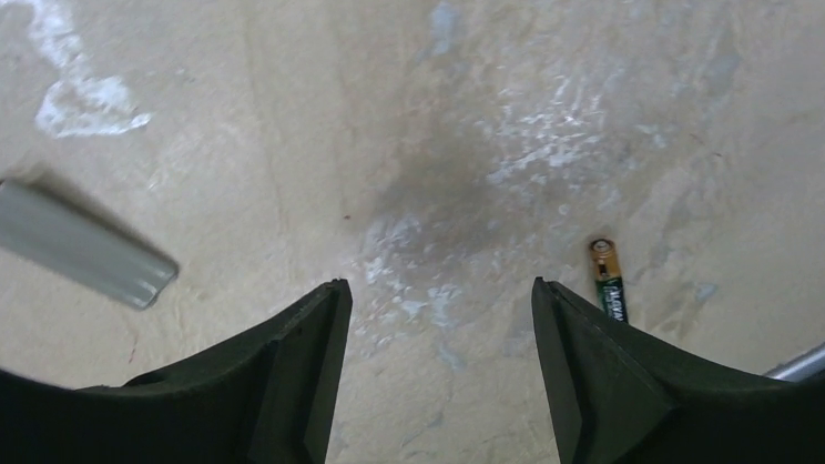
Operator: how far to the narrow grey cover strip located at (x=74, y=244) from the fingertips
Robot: 122 millimeters
